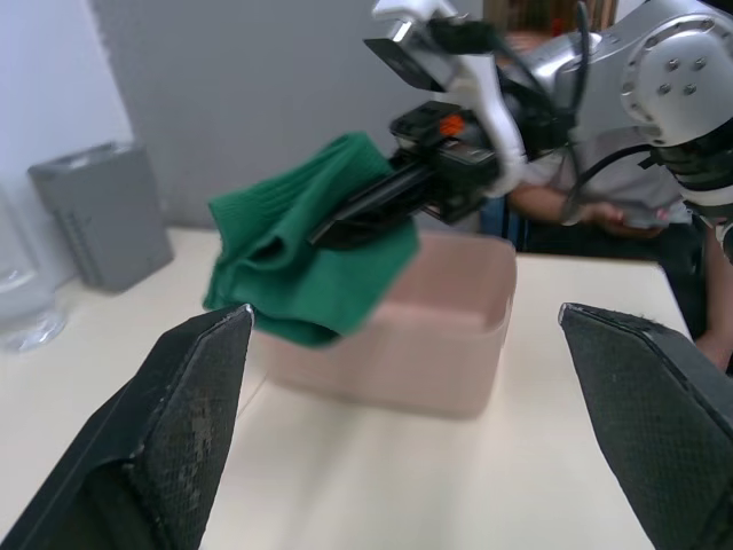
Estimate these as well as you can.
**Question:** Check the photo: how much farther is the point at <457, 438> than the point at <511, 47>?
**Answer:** 16 centimetres

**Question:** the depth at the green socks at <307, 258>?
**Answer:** 24 centimetres

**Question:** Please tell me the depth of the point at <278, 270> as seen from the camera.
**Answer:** 23 centimetres

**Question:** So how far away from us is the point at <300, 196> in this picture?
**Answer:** 23 centimetres

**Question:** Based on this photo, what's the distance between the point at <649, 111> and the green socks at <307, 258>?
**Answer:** 21 centimetres

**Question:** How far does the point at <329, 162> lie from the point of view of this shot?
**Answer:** 23 centimetres

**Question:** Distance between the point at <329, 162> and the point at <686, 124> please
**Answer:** 20 centimetres

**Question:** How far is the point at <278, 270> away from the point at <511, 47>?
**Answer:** 16 centimetres

